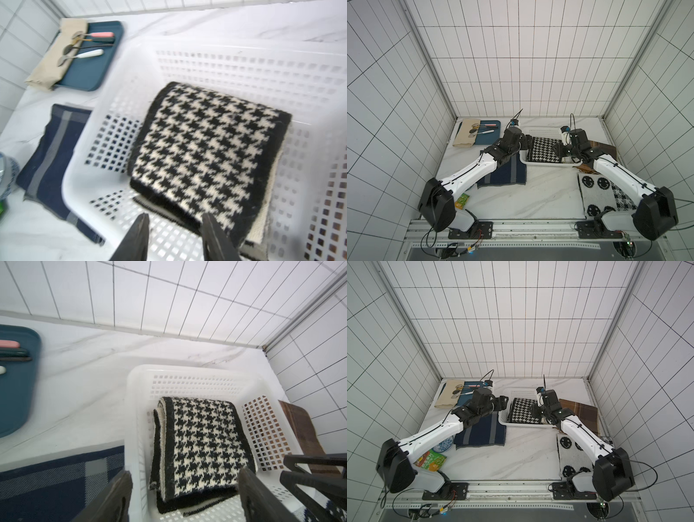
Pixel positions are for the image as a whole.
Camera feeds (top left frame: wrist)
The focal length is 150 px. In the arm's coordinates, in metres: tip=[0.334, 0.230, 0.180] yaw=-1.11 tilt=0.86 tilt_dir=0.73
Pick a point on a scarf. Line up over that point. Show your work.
Scarf: at (203, 149)
Going straight down, the gripper lands at: (202, 208)
Gap right in the image ≈ 0.005 m
Gap up in the image ≈ 0.070 m
Image right, in the arm's axes = (cos(yaw), sin(yaw)) = (cos(-1.11), sin(-1.11)) = (0.445, -0.896)
Image up, in the arm's axes = (-sin(yaw), cos(yaw)) = (0.896, 0.445)
Move = gap right × image right + gap up × image up = 0.005 × (0.445, -0.896) + 0.070 × (0.896, 0.445) = (0.065, 0.027) m
Goal = tip + move = (0.334, 0.230) + (0.065, 0.027) = (0.399, 0.257) m
Length of the move = √(0.065² + 0.027²) = 0.070 m
Lined up to begin with (within 0.02 m)? 0.070 ≥ 0.02, so no
